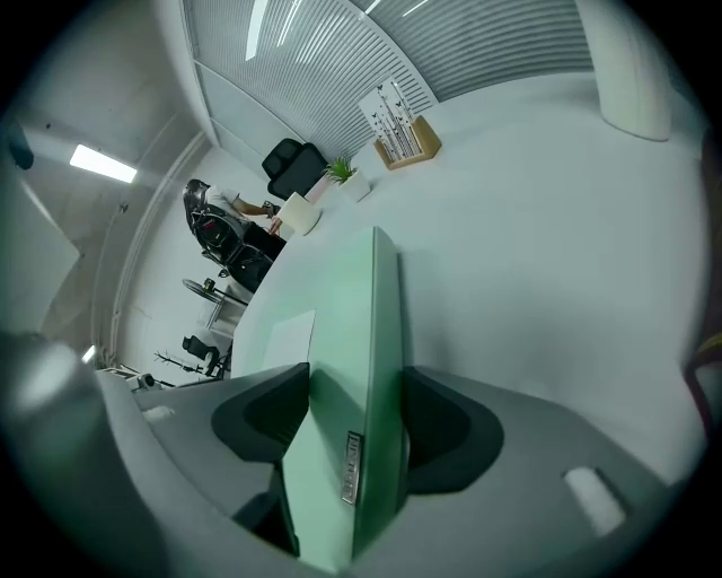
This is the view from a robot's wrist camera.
**What's the depth to the folder near (349, 340)?**
Around 95 mm

**Which would the camera see as farther away: pixel (207, 263) or pixel (384, 333)?**
Pixel (207, 263)

**Measure how far pixel (207, 263) and pixel (382, 254) are from each other.**
Around 3885 mm

**If I'm looking through this camera, how far away is pixel (382, 254)?**
Around 118 mm

**I need to know: is pixel (297, 327) over 70 mm from the camera? Reply YES or NO.**
YES

**what depth is pixel (483, 371) at**
Around 74 mm

**Range to pixel (353, 133)?**
Around 857 mm

